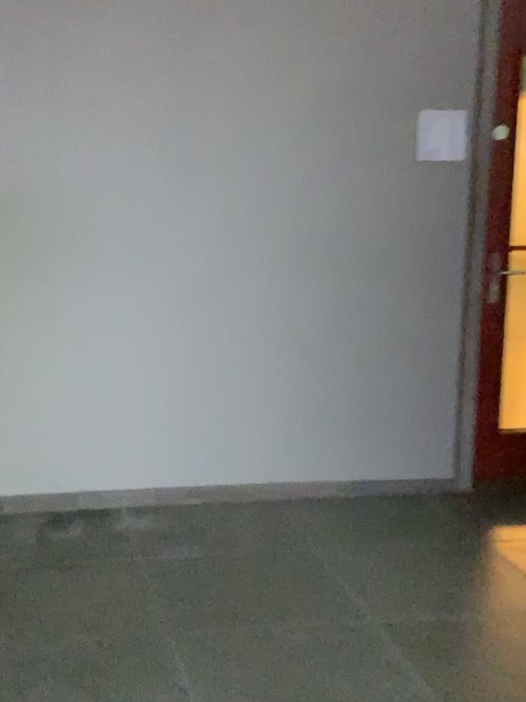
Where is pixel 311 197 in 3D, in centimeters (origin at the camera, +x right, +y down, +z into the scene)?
(20, -66, 484)

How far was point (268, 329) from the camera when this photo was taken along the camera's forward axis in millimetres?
4905

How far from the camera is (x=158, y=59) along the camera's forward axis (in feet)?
15.1

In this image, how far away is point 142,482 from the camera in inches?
193

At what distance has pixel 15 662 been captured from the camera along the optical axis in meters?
3.36

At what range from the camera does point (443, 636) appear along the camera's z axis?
12.0 ft

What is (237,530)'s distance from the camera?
15.1 ft

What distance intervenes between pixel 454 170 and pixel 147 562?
7.04 feet

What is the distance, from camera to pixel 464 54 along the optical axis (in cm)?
488

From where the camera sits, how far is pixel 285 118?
4.76 metres

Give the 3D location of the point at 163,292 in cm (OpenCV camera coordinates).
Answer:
(-42, -25, 477)

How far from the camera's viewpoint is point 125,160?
4.64 m

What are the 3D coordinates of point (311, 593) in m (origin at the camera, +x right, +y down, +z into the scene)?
(0.17, 0.84, 3.96)
